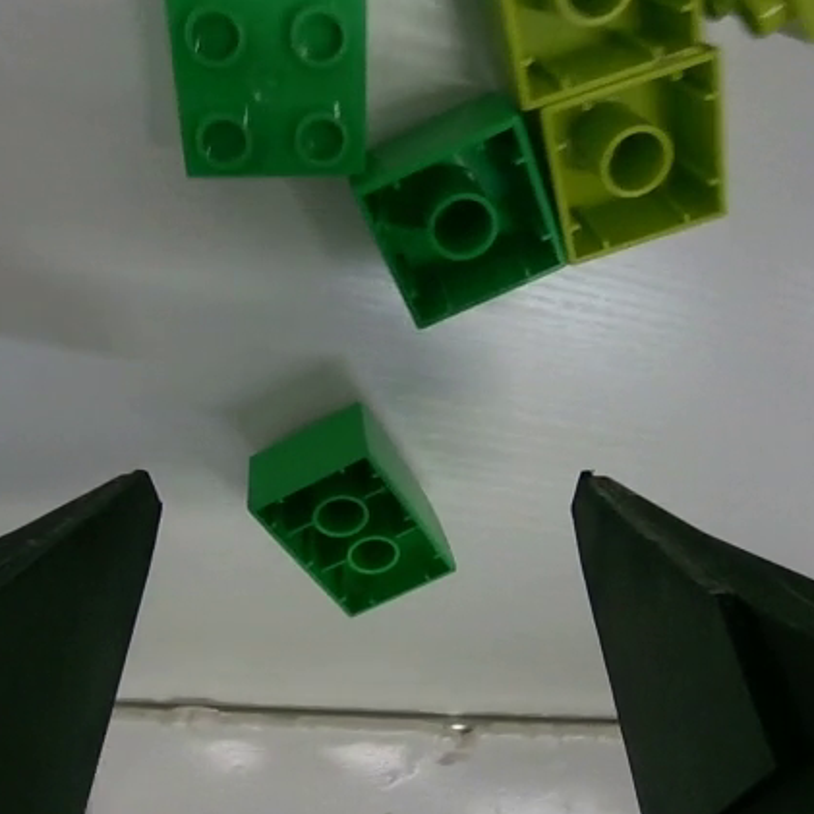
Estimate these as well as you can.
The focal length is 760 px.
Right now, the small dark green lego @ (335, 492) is 3 cm from the gripper tips.
